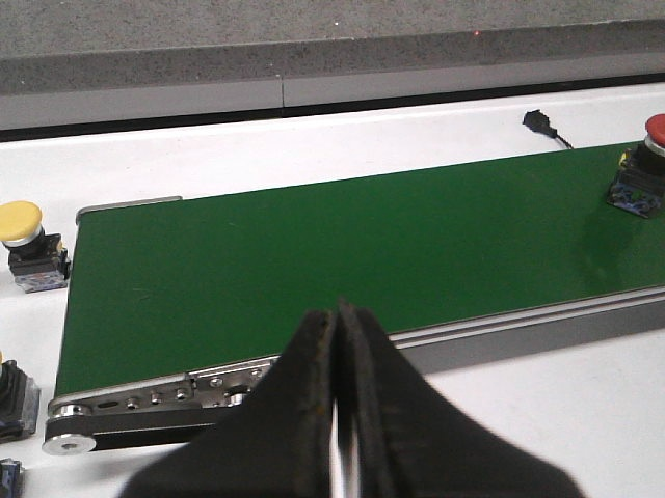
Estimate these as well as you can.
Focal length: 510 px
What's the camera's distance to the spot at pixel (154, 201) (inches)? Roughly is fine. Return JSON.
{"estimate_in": 16}
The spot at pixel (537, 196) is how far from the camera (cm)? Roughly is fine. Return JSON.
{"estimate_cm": 42}
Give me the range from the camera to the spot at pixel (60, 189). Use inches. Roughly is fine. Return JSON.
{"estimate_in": 20}
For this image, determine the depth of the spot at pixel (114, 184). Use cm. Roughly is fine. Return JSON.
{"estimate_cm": 51}
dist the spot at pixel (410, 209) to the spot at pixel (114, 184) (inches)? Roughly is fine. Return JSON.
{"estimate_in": 12}
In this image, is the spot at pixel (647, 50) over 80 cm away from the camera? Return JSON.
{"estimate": false}
